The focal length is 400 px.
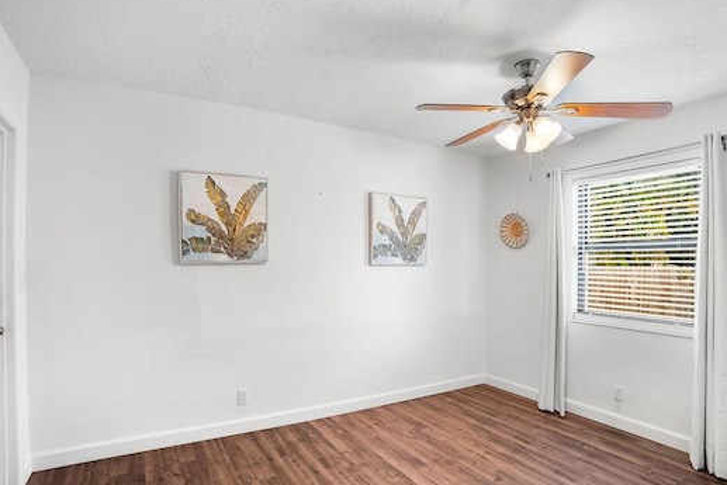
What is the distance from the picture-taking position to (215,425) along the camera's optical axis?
114 inches

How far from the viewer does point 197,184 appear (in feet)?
9.24

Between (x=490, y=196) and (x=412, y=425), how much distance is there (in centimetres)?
250

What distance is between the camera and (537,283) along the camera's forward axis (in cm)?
395

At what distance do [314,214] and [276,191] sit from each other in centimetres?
37

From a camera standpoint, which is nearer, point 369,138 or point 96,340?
point 96,340

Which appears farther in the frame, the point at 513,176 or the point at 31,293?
the point at 513,176

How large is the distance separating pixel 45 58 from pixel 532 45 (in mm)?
2689

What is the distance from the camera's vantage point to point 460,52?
223cm

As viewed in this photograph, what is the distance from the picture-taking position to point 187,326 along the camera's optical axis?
282 centimetres

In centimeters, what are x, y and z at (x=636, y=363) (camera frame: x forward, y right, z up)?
(322, 211, -94)

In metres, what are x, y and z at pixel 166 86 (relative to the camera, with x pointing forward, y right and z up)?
(2.64, -1.31, 1.04)

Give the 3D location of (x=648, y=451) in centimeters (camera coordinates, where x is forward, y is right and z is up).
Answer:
(289, 198, -146)

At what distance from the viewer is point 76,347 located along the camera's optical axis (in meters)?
2.48

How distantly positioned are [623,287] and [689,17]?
2.10 meters

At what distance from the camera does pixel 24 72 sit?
2296 mm

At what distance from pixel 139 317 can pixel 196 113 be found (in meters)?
1.48

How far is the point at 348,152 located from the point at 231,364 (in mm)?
1987

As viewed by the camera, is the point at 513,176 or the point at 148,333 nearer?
the point at 148,333

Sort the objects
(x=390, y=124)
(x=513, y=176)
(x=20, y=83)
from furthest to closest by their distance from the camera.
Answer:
(x=513, y=176), (x=390, y=124), (x=20, y=83)

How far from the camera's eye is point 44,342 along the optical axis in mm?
2394

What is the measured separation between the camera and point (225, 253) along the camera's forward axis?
9.62 feet

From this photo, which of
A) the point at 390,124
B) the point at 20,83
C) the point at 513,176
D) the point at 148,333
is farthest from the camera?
the point at 513,176
